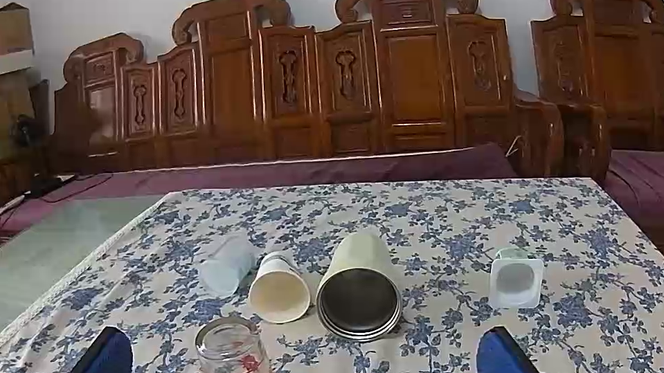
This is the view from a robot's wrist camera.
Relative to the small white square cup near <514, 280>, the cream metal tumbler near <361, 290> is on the left in the image.
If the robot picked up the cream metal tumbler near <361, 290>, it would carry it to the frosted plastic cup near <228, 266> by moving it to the left in the frame.
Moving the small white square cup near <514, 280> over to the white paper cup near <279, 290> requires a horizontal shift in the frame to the left.
